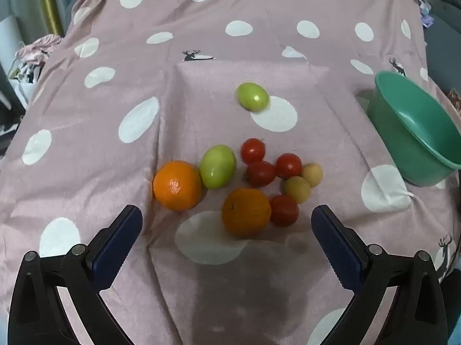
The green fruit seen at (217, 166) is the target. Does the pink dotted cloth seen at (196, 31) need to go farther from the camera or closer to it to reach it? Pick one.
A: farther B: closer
B
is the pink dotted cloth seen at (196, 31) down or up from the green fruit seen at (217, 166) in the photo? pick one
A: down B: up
B
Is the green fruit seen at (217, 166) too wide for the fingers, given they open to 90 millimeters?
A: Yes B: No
B
